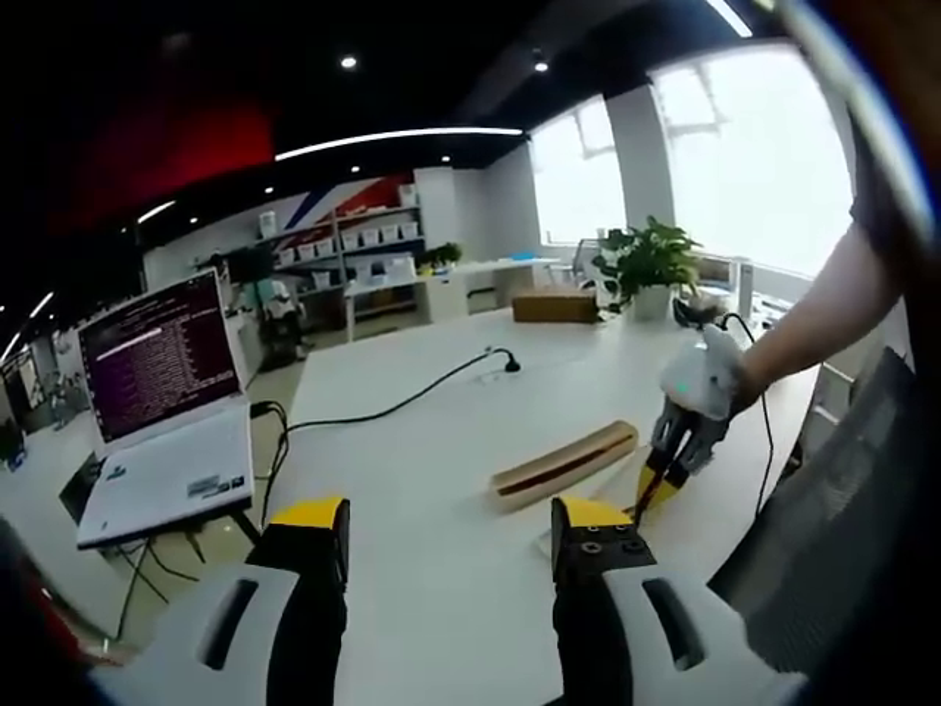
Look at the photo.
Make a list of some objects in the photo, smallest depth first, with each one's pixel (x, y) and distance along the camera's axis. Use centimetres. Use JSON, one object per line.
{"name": "green potted plant", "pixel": [641, 269], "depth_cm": 92.7}
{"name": "brown cardboard box", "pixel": [552, 303], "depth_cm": 104.7}
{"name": "green potted plant", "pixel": [446, 255], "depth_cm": 350.9}
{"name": "white storage bin", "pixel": [305, 252], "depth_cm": 498.1}
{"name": "white storage bin", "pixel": [325, 247], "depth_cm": 506.0}
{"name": "white storage bin", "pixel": [350, 240], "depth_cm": 515.2}
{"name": "white storage bin", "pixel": [369, 237], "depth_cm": 515.9}
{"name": "white storage bin", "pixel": [321, 280], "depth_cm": 516.0}
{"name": "white storage bin", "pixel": [388, 233], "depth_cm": 523.0}
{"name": "white storage bin", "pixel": [408, 193], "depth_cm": 529.8}
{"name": "white storage bin", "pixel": [409, 231], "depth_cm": 534.8}

